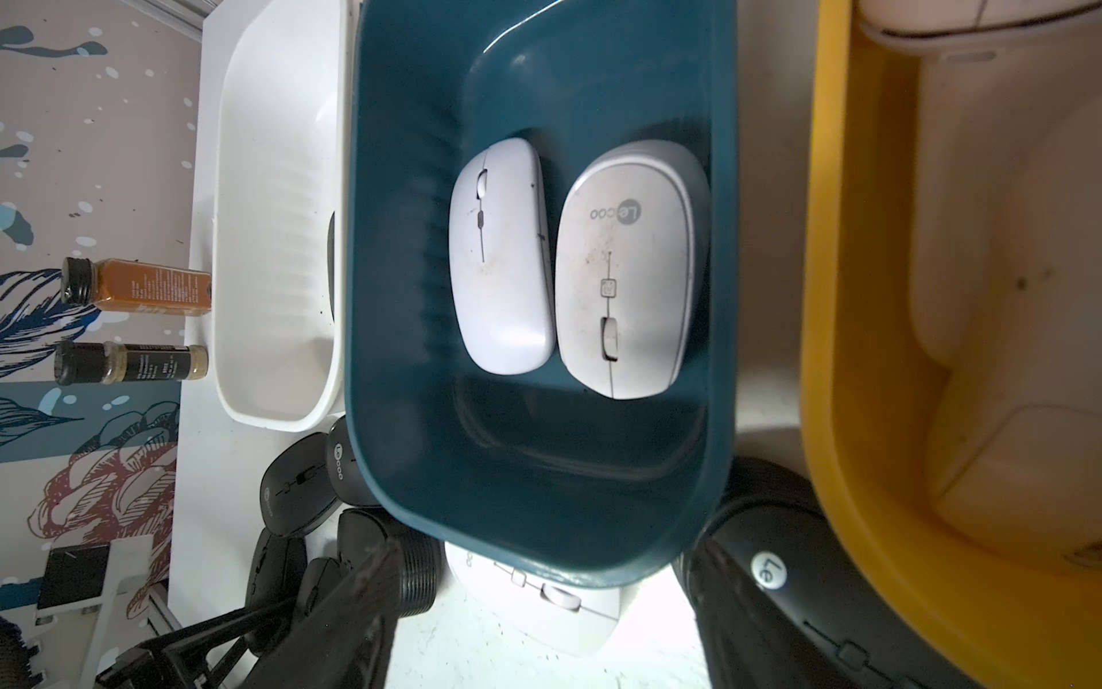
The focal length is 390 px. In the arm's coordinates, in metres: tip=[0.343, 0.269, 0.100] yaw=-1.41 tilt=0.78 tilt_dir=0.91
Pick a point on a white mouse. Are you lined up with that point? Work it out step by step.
White mouse: pixel (499, 259)
Where the gripper would land if lowered straight down: (623, 509)
Gap right in the picture ~ -0.065 m
Gap up in the picture ~ 0.093 m
Picture right, in the arm's axes = (cos(yaw), sin(yaw)) = (cos(-1.41), sin(-1.41)) = (0.160, -0.987)
Picture up, in the arm's axes = (-sin(yaw), cos(yaw)) = (0.987, 0.160)
Move = gap right * picture right + gap up * picture up = -0.065 * (0.160, -0.987) + 0.093 * (0.987, 0.160) = (0.081, 0.079) m
Goal = tip + move = (0.343, 0.269) + (0.081, 0.079) = (0.424, 0.348) m
Distance to move = sqrt(0.081**2 + 0.079**2) = 0.113 m
Lined up (within 0.02 m)? 0.113 >= 0.02, so no
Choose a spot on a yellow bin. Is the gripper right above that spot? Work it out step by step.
Yellow bin: pixel (885, 386)
Where the gripper would land if lowered straight down: (623, 509)
Gap right in the picture ~ 0.074 m
Gap up in the picture ~ 0.040 m
Picture right, in the arm's axes = (cos(yaw), sin(yaw)) = (cos(-1.41), sin(-1.41)) = (0.160, -0.987)
Picture up, in the arm's axes = (-sin(yaw), cos(yaw)) = (0.987, 0.160)
Move = gap right * picture right + gap up * picture up = 0.074 * (0.160, -0.987) + 0.040 * (0.987, 0.160) = (0.051, -0.067) m
Goal = tip + move = (0.343, 0.269) + (0.051, -0.067) = (0.394, 0.202) m
Distance to move = sqrt(0.051**2 + (-0.067)**2) = 0.084 m
Lined up (within 0.02 m)? 0.084 >= 0.02, so no
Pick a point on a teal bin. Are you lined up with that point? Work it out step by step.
Teal bin: pixel (568, 482)
Where the gripper would land if lowered straight down: (623, 509)
Gap right in the picture ~ -0.036 m
Gap up in the picture ~ -0.001 m
Picture right, in the arm's axes = (cos(yaw), sin(yaw)) = (cos(-1.41), sin(-1.41)) = (0.160, -0.987)
Picture up, in the arm's axes = (-sin(yaw), cos(yaw)) = (0.987, 0.160)
Move = gap right * picture right + gap up * picture up = -0.036 * (0.160, -0.987) + (-0.001) * (0.987, 0.160) = (-0.007, 0.035) m
Goal = tip + move = (0.343, 0.269) + (-0.007, 0.035) = (0.336, 0.304) m
Distance to move = sqrt((-0.007)**2 + 0.035**2) = 0.036 m
Lined up (within 0.02 m)? 0.036 >= 0.02, so no
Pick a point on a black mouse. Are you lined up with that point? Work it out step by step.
Black mouse: pixel (296, 491)
Where the gripper would land if lowered straight down: (623, 509)
Gap right in the picture ~ -0.259 m
Gap up in the picture ~ -0.039 m (measured parallel to the ground, though from here the point appears above the landing spot)
Picture right, in the arm's axes = (cos(yaw), sin(yaw)) = (cos(-1.41), sin(-1.41)) = (0.160, -0.987)
Picture up, in the arm's axes = (-sin(yaw), cos(yaw)) = (0.987, 0.160)
Move = gap right * picture right + gap up * picture up = -0.259 * (0.160, -0.987) + (-0.039) * (0.987, 0.160) = (-0.080, 0.249) m
Goal = tip + move = (0.343, 0.269) + (-0.080, 0.249) = (0.263, 0.518) m
Distance to move = sqrt((-0.080)**2 + 0.249**2) = 0.262 m
Lined up (within 0.02 m)? 0.262 >= 0.02, so no
